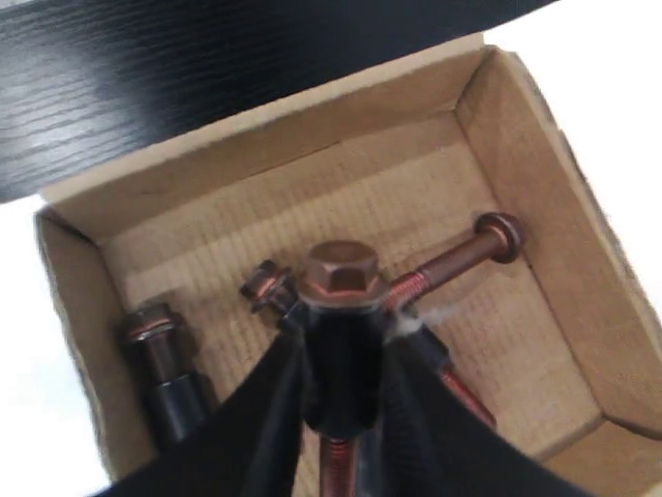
the point at 391,114 depth	19.2 cm
the point at 48,120 to the point at 572,36 dist	21.7 cm
the point at 357,415 distance from the point at 608,435	12.5 cm
the point at 48,120 camera distance	18.9 cm
shallower of the point at 631,254 and the point at 357,415	the point at 357,415
the point at 572,36 or the point at 113,66 in front	the point at 113,66
the point at 113,66 → the point at 631,254 length	21.9 cm
the point at 608,435 depth	18.2 cm
